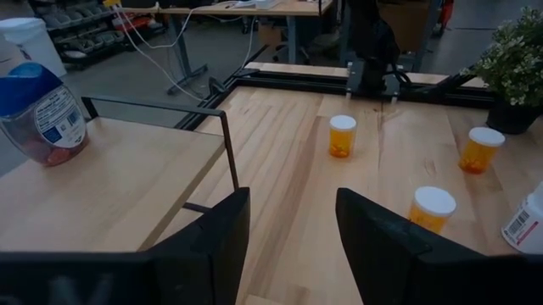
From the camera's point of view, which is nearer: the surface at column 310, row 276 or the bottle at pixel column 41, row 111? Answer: the bottle at pixel column 41, row 111
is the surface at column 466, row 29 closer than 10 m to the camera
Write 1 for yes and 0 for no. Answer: 1
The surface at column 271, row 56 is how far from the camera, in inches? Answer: 136.4 in
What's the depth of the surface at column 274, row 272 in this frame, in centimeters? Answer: 33.9 cm
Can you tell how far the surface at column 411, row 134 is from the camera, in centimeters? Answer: 55.8 cm
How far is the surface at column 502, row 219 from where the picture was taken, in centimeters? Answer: 38.2 cm
